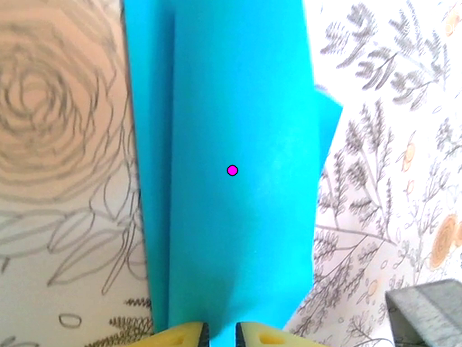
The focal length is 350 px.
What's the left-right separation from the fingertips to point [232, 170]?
right by 0.1 inches
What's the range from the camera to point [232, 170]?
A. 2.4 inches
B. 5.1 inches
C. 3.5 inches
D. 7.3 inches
C
